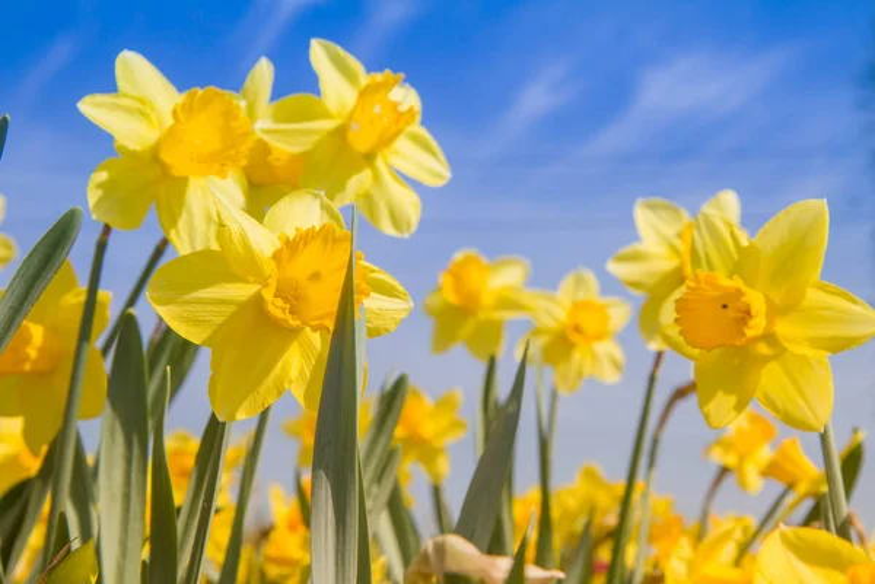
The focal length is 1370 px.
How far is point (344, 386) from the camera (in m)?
0.445
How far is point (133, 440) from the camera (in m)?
0.520
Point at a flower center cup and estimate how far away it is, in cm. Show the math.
Position in the image: (311, 278)
Edges: (280, 324), (343, 229)
Span in pixels = √((343 - 280)² + (324 - 229)²) = 114 px
Real span ≈ 4.2 cm
Distance = focal length × real span / span in pixels = 1370 × 4.2 / 114 = 50.5 cm
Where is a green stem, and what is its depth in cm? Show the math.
Position in the image: (72, 400)
Edges: (45, 564), (104, 225)
Span in pixels = √((104 - 45)² + (564 - 225)²) = 344 px
Real span ≈ 13.7 cm
Distance = focal length × real span / span in pixels = 1370 × 13.7 / 344 = 54.6 cm
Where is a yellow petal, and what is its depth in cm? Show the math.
Position in the image: (253, 362)
Edges: (225, 421), (271, 321)
Span in pixels = √((271 - 225)² + (421 - 321)²) = 110 px
Real span ≈ 4.0 cm
Distance = focal length × real span / span in pixels = 1370 × 4.0 / 110 = 49.8 cm
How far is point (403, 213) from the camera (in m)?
0.659
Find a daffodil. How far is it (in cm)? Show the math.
Position in the image: (270, 302)
Edges: (197, 343), (358, 253)
Span in pixels = √((358 - 197)² + (343 - 253)²) = 184 px
Real span ≈ 6.8 cm
Distance = focal length × real span / span in pixels = 1370 × 6.8 / 184 = 50.6 cm
